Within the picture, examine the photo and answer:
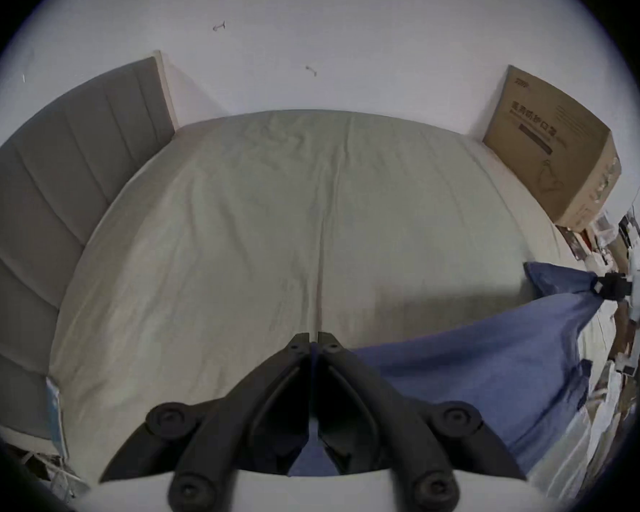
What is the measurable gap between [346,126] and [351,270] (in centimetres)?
52.6

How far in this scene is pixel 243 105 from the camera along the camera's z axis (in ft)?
2.085

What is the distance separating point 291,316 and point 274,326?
23mm

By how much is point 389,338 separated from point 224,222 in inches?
11.81

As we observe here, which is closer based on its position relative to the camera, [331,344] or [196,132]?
[331,344]

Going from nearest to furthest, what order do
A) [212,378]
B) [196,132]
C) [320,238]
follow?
[212,378], [320,238], [196,132]

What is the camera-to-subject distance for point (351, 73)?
56.7 centimetres

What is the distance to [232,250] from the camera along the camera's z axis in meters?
0.283

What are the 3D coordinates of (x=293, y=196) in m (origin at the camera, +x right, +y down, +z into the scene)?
(-0.048, -0.106, 0.355)

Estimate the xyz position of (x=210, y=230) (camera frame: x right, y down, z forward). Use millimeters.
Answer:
(-178, -41, 303)

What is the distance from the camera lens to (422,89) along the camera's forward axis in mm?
599

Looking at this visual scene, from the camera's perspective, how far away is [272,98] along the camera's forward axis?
63.1 centimetres

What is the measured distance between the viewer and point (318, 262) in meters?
0.281

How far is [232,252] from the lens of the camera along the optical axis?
28.2cm

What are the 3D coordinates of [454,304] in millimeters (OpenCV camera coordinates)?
(193, 70, 252)

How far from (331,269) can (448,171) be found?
0.459m

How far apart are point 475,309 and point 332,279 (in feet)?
0.744

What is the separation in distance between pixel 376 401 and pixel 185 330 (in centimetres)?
24.9

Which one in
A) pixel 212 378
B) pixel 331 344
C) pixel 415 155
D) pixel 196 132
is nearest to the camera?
pixel 331 344

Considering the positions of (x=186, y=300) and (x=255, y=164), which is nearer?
(x=186, y=300)

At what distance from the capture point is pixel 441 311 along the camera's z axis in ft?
0.806

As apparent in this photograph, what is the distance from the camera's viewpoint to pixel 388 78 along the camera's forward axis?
57.6cm

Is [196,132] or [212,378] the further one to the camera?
[196,132]
